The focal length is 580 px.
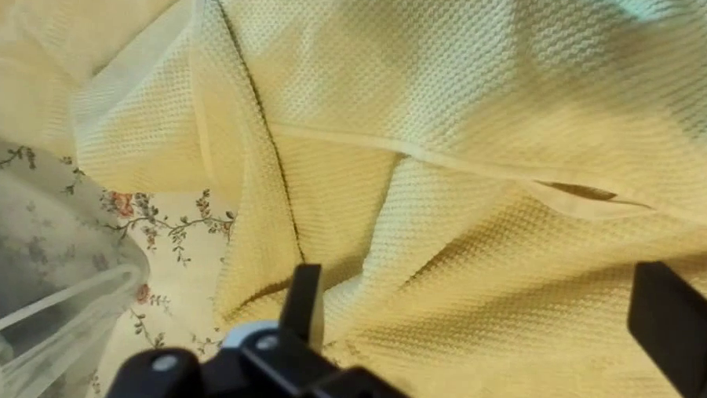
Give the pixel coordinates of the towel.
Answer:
(431, 78)

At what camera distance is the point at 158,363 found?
0.105 m

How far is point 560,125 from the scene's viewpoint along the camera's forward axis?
0.312m

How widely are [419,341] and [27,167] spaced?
0.504 m

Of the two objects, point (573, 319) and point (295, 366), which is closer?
point (295, 366)

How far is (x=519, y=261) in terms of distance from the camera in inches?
13.59

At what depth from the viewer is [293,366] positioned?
0.350ft

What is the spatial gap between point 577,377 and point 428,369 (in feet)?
0.310

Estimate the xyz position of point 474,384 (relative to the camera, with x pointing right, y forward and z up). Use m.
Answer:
(0.080, 0.376, -0.123)

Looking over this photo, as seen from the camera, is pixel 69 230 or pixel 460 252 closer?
pixel 460 252

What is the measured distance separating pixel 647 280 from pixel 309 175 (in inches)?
10.45

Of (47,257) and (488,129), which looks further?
(47,257)

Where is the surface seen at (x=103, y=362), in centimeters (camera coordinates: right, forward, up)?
(-29.0, 67.3, -19.0)

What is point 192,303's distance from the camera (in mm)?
624

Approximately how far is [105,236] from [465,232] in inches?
17.45

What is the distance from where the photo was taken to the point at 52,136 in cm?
59.6

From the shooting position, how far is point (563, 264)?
0.339m

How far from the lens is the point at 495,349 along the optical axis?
36.0 cm
